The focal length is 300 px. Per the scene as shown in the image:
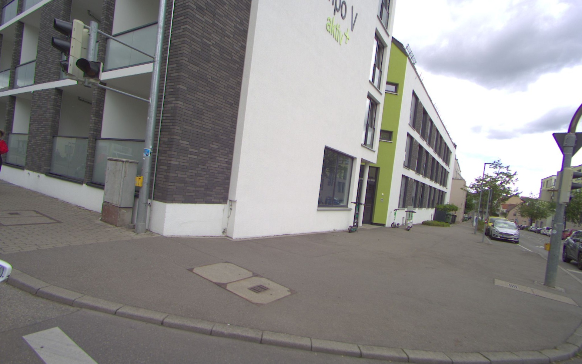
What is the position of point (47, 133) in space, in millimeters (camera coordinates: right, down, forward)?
(-7920, -1770, 9663)

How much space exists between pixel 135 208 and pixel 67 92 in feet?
20.3

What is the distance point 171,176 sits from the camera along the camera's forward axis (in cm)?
603

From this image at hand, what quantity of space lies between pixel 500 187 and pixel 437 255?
1306 inches

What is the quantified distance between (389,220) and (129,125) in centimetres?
1573

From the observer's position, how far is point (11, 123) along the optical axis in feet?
39.8

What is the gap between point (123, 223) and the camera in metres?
6.36

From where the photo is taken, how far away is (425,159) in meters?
29.0

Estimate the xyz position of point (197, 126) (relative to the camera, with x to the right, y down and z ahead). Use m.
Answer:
(-2.03, -1.32, 6.39)

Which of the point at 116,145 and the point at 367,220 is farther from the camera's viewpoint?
the point at 367,220

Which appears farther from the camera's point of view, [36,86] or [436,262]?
[36,86]

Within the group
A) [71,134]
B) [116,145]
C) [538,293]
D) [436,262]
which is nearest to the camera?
[538,293]

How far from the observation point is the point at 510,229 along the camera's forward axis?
23.9m

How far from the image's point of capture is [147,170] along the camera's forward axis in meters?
5.99

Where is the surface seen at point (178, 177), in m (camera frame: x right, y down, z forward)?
(-2.35, -0.25, 6.15)

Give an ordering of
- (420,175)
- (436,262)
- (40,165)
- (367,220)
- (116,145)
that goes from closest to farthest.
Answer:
(116,145)
(436,262)
(40,165)
(367,220)
(420,175)

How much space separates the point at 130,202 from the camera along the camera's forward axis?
643 centimetres

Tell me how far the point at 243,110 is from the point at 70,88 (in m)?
6.13

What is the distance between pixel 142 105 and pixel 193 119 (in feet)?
12.2

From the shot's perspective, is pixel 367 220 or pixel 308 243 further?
pixel 367 220

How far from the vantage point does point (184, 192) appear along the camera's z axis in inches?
250

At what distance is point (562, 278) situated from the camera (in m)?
9.45

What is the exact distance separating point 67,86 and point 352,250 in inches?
383
